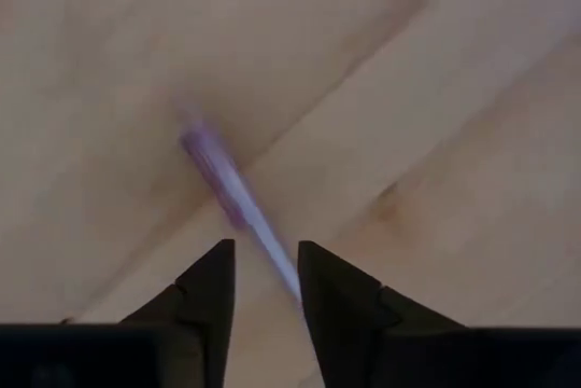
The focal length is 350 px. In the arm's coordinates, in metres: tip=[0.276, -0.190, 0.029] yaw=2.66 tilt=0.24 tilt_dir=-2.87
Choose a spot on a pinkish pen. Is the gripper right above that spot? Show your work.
Pinkish pen: pixel (231, 207)
Going straight down, the gripper lands at: (247, 226)
Error right in the image ≈ -0.006 m
Error up in the image ≈ 0.008 m
Image right, in the arm's axes = (cos(yaw), sin(yaw)) = (cos(2.66), sin(2.66)) = (-0.886, 0.463)
Image up, in the arm's axes = (-sin(yaw), cos(yaw)) = (-0.463, -0.886)
Move = error right · image right + error up · image up = -0.006 · (-0.886, 0.463) + 0.008 · (-0.463, -0.886) = (0.002, -0.010) m
Goal = tip + move = (0.276, -0.190) + (0.002, -0.010) = (0.278, -0.200) m
Distance to move = √(0.002² + (-0.010)²) = 0.010 m
Lined up (within 0.02 m)? 0.010 < 0.02, so yes
